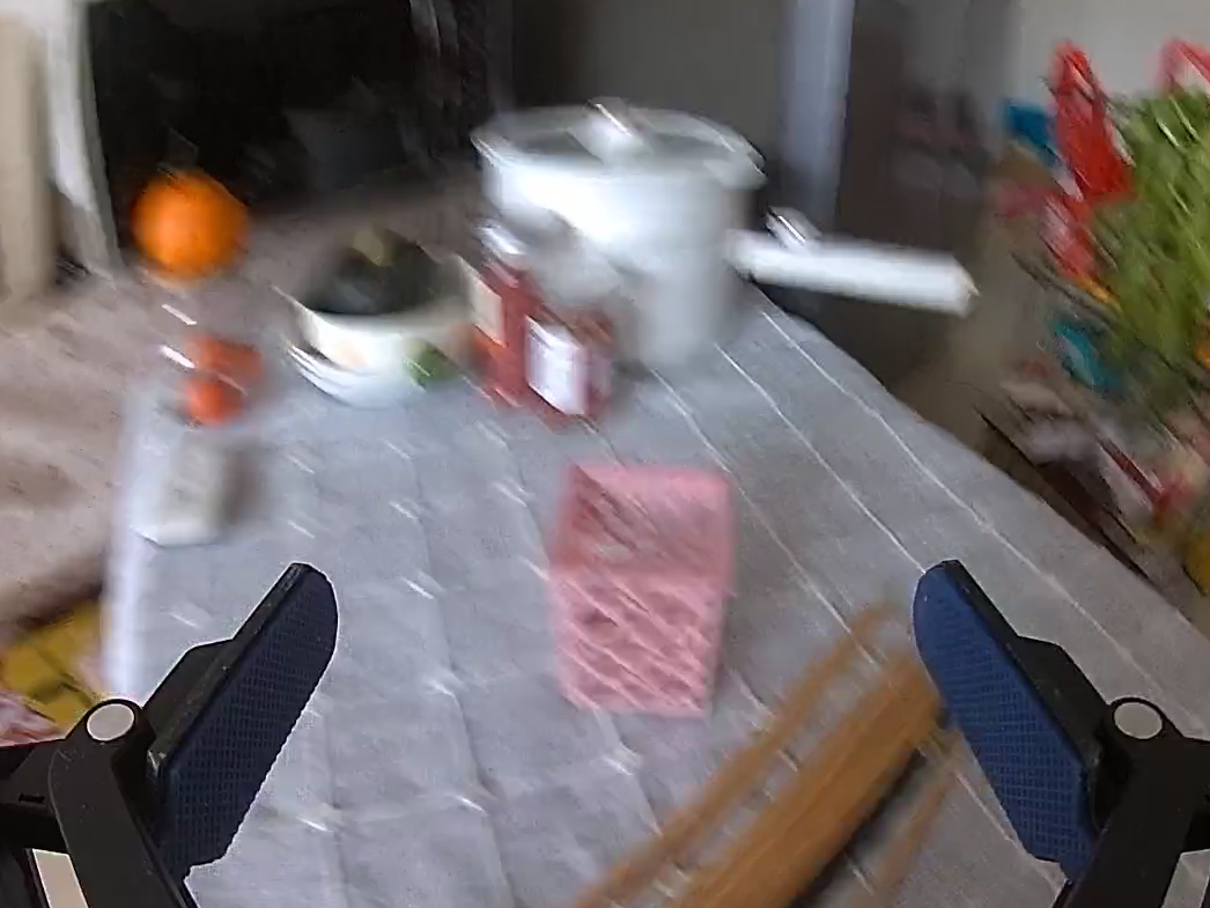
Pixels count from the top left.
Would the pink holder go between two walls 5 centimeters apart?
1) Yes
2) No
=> 2) No
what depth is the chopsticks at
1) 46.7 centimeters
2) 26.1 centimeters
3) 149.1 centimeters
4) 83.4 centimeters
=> 2) 26.1 centimeters
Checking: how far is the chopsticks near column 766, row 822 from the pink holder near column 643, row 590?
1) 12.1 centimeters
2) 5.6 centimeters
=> 1) 12.1 centimeters
